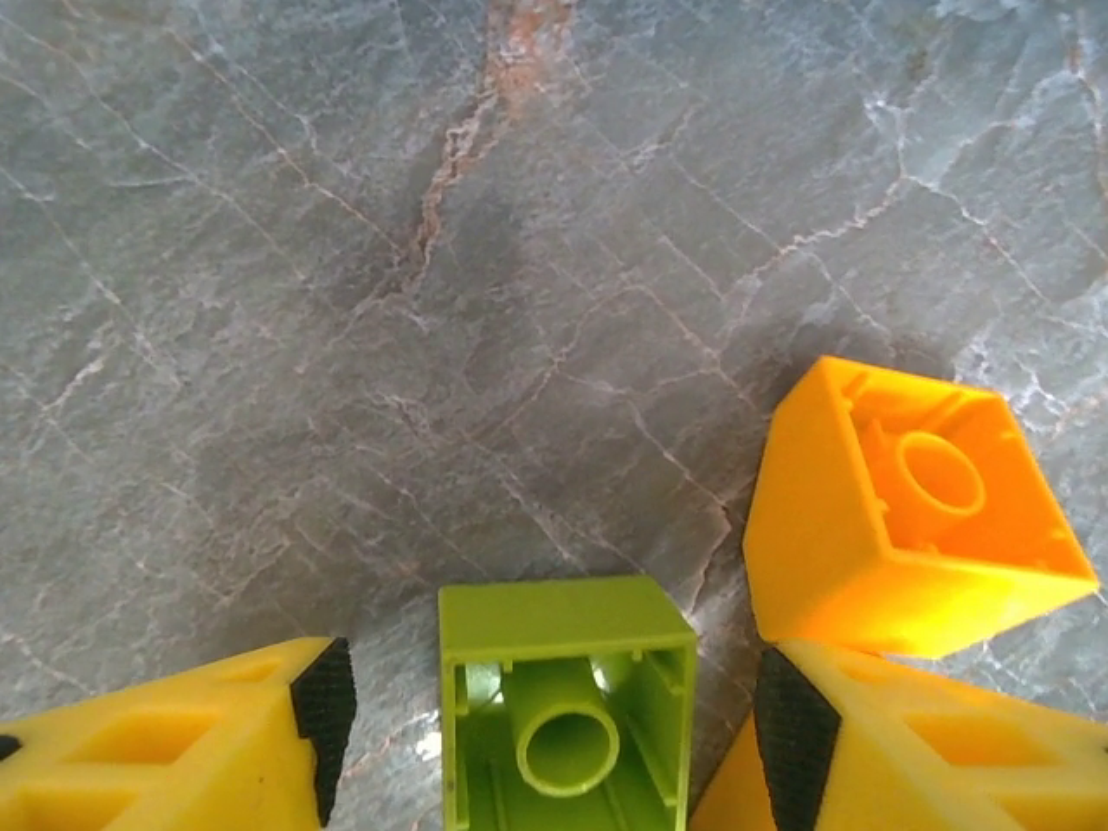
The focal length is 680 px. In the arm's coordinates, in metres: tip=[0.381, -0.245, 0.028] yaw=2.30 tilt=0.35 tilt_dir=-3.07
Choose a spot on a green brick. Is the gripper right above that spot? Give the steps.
Green brick: pixel (563, 702)
Going straight down, the gripper lands at: (554, 669)
Error right in the picture ~ -0.001 m
Error up in the picture ~ 0.001 m
Picture right, in the arm's axes = (cos(yaw), sin(yaw)) = (cos(2.30), sin(2.30)) = (-0.666, 0.746)
Picture up, in the arm's axes = (-sin(yaw), cos(yaw)) = (-0.746, -0.666)
Move = error right * picture right + error up * picture up = -0.001 * (-0.666, 0.746) + 0.001 * (-0.746, -0.666) = (0.000, -0.001) m
New position = tip + move = (0.381, -0.245) + (0.000, -0.001) = (0.381, -0.246) m
Distance to move = sqrt(0.000**2 + (-0.001)**2) = 0.001 m
Lined up (within 0.02 m)? 0.001 < 0.02, so yes
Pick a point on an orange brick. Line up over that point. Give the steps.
Orange brick: pixel (909, 509)
Going straight down, the gripper lands at: (554, 669)
Error right in the picture ~ 0.045 m
Error up in the picture ~ 0.023 m
Picture right, in the arm's axes = (cos(yaw), sin(yaw)) = (cos(2.30), sin(2.30)) = (-0.666, 0.746)
Picture up, in the arm's axes = (-sin(yaw), cos(yaw)) = (-0.746, -0.666)
Move = error right * picture right + error up * picture up = 0.045 * (-0.666, 0.746) + 0.023 * (-0.746, -0.666) = (-0.047, 0.018) m
New position = tip + move = (0.381, -0.245) + (-0.047, 0.018) = (0.334, -0.227) m
Distance to move = sqrt((-0.047)**2 + 0.018**2) = 0.050 m
Lined up before the move (within 0.02 m)? 0.050 >= 0.02, so no
